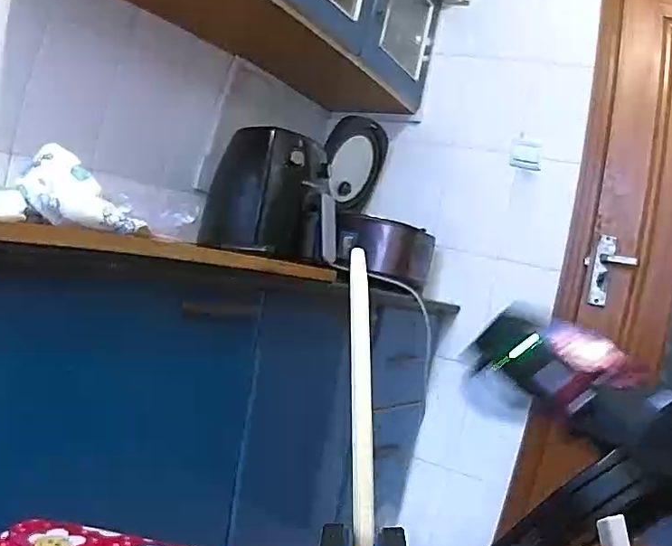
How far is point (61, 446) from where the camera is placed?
0.54 meters

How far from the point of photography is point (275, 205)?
1.11 metres

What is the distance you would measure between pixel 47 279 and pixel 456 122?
4.216 ft

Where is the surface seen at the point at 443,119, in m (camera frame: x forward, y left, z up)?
(1.565, -0.301, 0.454)

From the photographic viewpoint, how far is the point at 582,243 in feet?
4.33

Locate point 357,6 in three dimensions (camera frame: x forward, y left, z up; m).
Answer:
(1.225, -0.042, 0.641)

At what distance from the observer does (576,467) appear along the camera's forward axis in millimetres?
1244

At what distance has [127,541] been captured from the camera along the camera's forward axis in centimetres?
34.7

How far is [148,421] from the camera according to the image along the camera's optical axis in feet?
2.15

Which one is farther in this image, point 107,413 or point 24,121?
point 24,121

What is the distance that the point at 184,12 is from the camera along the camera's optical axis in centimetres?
109.7

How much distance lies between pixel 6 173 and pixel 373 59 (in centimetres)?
87.8

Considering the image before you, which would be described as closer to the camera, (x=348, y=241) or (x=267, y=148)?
(x=267, y=148)

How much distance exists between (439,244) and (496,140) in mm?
338

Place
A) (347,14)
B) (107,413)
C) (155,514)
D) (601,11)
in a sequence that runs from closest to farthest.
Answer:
1. (107,413)
2. (155,514)
3. (347,14)
4. (601,11)

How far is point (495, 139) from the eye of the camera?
1.49 meters

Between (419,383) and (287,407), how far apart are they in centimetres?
57.6

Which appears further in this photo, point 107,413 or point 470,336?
point 470,336

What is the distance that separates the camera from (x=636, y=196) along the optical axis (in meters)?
1.26

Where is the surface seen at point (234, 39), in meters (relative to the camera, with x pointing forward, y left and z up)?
(1.235, 0.240, 0.564)

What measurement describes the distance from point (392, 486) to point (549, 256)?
2.424ft

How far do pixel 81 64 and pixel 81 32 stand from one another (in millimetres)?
71

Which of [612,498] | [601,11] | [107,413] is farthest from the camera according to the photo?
[601,11]
